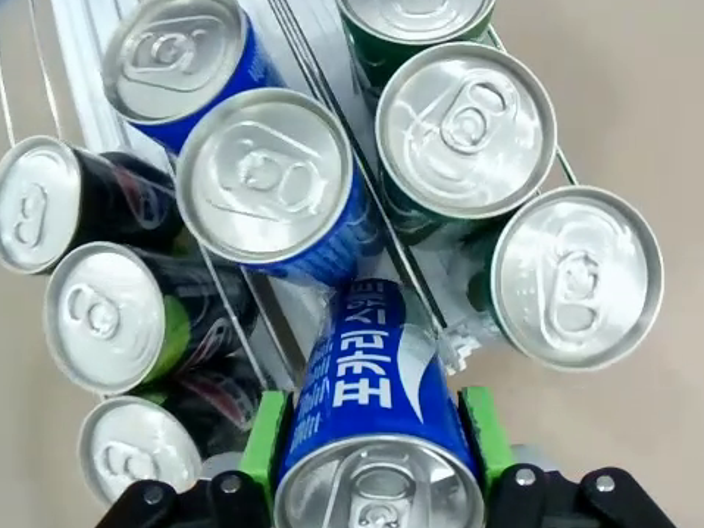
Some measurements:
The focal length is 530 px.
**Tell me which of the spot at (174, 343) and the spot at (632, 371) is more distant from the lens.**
The spot at (632, 371) is the farther one.

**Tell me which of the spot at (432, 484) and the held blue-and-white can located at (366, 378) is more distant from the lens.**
The held blue-and-white can located at (366, 378) is the farther one.

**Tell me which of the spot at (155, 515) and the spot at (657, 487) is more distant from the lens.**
The spot at (657, 487) is the farther one.

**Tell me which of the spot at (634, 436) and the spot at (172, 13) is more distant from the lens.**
The spot at (634, 436) is the farther one.

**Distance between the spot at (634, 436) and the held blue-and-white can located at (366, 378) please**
About 22.5 cm apart.

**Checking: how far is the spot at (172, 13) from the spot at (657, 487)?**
That's roughly 34.7 cm.

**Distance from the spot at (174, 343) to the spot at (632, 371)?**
Estimated: 24.4 cm.

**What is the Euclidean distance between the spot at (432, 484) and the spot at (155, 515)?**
Best guess: 5.9 cm.

